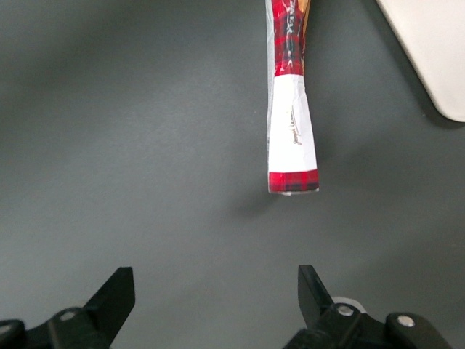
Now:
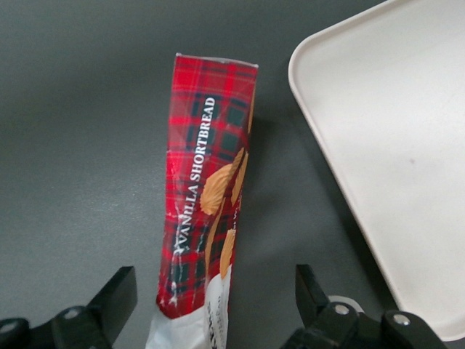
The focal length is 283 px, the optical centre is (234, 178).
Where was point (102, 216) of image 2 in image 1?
[202, 71]
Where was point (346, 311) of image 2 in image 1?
on the gripper
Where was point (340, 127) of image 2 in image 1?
out of view
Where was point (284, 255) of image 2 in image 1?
[343, 79]
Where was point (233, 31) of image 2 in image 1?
out of view
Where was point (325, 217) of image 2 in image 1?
[375, 43]
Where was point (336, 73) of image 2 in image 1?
out of view
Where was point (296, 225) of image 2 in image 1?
[351, 54]
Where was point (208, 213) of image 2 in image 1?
[303, 11]
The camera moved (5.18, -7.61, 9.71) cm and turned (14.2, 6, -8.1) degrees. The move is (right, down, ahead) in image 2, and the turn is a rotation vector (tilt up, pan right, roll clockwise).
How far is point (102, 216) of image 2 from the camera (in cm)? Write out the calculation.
In image 1: (202, 71)
Lens distortion: small
Without the rotation = (202, 71) rotated by (-14.2, -6, 8.1) degrees = (184, 139)
Parallax in x = 184 − 102 = 82 px
Pixels from centre = 184 − 234 = -50 px
Depth = (focal length × move right − pixels from centre × move ahead) ÷ parallax = (283 × 5.18 − (-50) × 9.71) ÷ 82 = (1465.94 − (-485.5)) ÷ 82 = 1951.44 ÷ 82 = 23.8 cm
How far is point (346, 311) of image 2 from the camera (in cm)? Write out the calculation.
In image 1: it moves with the camera, so can't triangulate
Depth ≈ 10.1 cm
